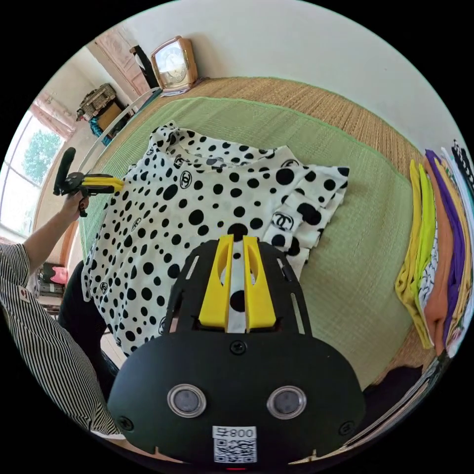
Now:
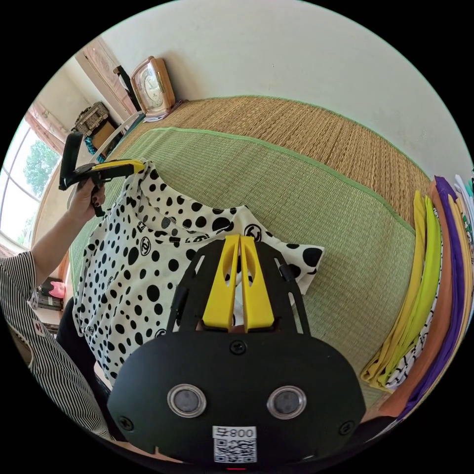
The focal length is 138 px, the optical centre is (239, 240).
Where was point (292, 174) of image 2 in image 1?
[319, 133]
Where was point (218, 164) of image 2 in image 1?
[258, 121]
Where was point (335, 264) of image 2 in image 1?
[357, 189]
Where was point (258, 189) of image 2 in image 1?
[295, 139]
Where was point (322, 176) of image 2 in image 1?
[340, 137]
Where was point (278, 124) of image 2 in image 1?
[302, 100]
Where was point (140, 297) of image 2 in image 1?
[183, 225]
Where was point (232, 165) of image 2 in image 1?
[271, 123]
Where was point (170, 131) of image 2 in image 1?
[199, 99]
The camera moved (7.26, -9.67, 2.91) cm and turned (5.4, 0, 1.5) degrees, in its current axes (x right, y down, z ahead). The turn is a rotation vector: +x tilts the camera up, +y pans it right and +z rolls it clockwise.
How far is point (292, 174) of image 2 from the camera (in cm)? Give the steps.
In image 1: (319, 133)
Lens distortion: too large to triangulate
Depth ≈ 18.6 cm
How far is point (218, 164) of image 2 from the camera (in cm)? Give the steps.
In image 1: (258, 121)
Lens distortion: too large to triangulate
Depth ≈ 22.2 cm
